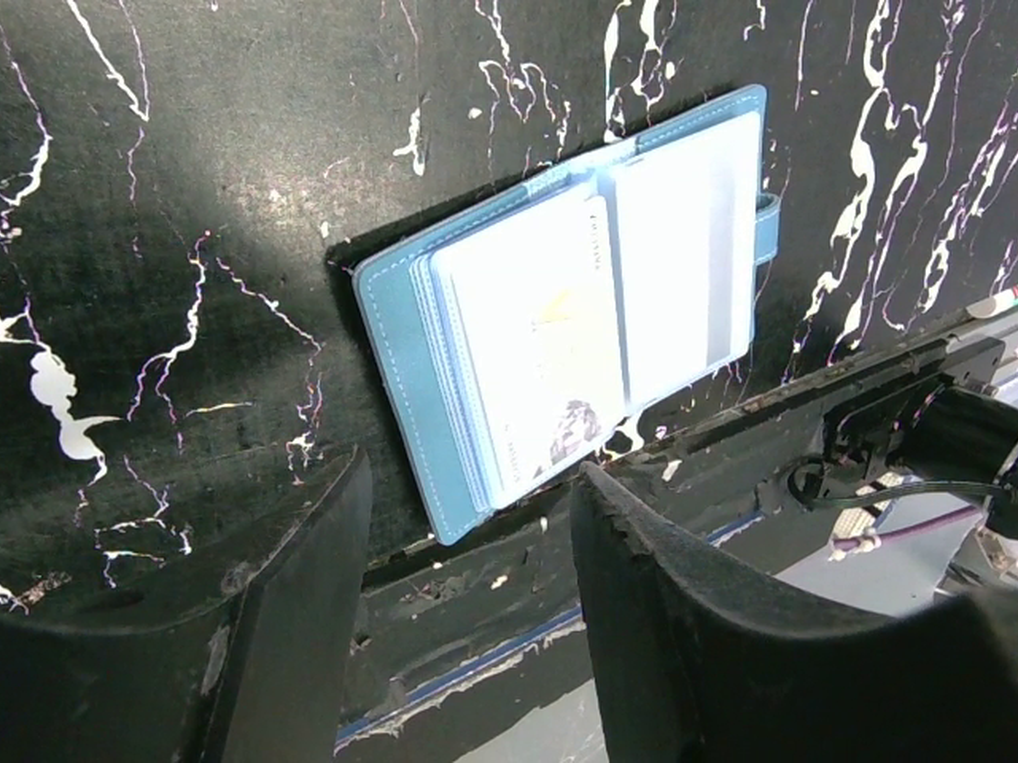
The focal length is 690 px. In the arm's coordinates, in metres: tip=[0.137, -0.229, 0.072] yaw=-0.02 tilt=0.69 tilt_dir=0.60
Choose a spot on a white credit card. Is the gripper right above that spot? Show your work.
White credit card: at (528, 274)
Going straight down, the gripper lands at: (349, 368)
Offset right in the image ≈ 0.050 m
Offset up in the image ≈ 0.022 m
Image right, in the arm's axes = (cos(yaw), sin(yaw)) = (cos(-0.02), sin(-0.02)) = (1.000, -0.020)
Image up, in the arm's axes = (-sin(yaw), cos(yaw)) = (0.020, 1.000)
Move = offset right * image right + offset up * image up = 0.050 * (1.000, -0.020) + 0.022 * (0.020, 1.000) = (0.050, 0.021) m
Goal = tip + move = (0.137, -0.229) + (0.050, 0.021) = (0.187, -0.208) m
Length of the move = sqrt(0.050^2 + 0.021^2) = 0.054 m
Lined up (within 0.02 m)? 0.054 >= 0.02, so no
